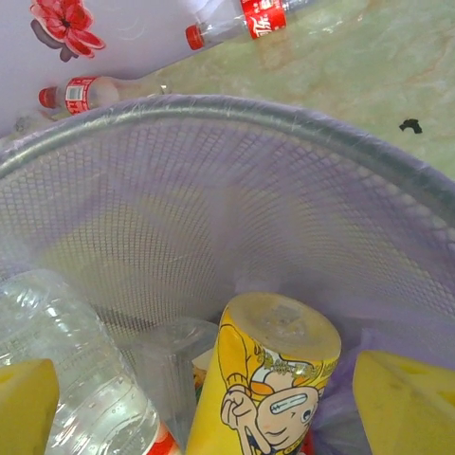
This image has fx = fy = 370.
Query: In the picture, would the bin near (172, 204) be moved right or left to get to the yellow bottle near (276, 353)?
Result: right
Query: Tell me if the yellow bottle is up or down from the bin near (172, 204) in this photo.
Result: down
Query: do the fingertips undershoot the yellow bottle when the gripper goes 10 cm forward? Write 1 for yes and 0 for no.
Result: 0
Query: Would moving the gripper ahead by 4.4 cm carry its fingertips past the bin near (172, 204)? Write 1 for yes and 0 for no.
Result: 0
